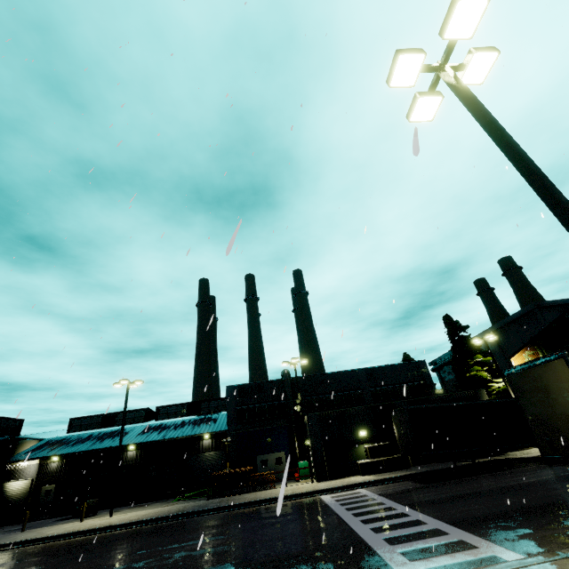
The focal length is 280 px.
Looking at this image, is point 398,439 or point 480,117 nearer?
point 480,117

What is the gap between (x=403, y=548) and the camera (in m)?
8.07

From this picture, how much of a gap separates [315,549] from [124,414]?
72.0 ft

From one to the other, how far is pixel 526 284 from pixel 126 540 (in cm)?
6273

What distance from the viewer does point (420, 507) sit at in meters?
12.0

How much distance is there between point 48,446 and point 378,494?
126 ft

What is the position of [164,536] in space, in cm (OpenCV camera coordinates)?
(-584, 1231, 1389)

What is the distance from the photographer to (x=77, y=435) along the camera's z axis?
36812 mm

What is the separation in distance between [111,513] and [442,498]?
23.1 metres

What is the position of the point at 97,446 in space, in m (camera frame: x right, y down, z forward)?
(-21.02, 18.22, 31.95)

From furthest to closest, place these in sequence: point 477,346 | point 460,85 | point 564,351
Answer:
point 477,346 → point 564,351 → point 460,85

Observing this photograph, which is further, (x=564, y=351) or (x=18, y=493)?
(x=18, y=493)

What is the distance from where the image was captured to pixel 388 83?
6781 mm

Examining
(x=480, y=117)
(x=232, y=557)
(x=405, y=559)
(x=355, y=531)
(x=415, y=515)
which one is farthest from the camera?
(x=415, y=515)

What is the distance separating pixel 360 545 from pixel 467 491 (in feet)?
26.6

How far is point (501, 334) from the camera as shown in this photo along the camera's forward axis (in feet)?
156

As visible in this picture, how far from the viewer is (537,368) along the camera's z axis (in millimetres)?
9242

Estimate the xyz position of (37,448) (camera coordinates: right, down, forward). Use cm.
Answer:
(-2908, 1933, 3353)

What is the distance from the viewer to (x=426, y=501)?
12742 mm

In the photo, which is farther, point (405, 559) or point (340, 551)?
point (340, 551)

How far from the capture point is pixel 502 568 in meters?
5.53

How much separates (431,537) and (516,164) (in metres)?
10.3

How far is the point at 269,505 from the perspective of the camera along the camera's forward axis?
17.8 m
